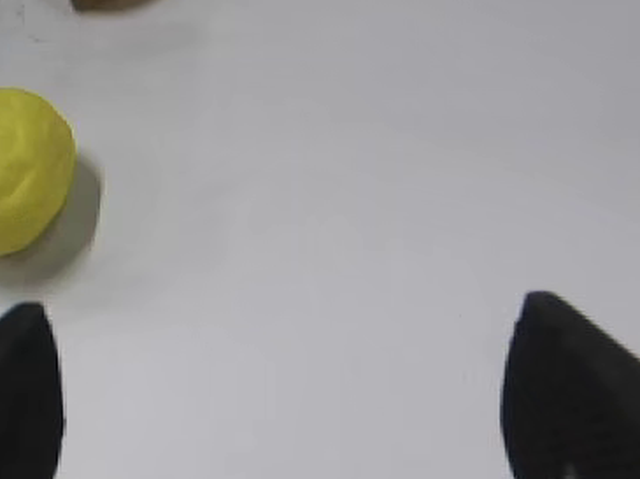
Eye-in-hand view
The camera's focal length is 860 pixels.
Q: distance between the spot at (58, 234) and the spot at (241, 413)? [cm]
about 13.3 cm
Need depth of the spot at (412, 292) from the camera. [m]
about 0.390 m
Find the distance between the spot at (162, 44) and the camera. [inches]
about 19.3 in
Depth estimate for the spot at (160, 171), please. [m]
about 0.438 m
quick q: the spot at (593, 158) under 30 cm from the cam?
no
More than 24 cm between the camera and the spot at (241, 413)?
yes
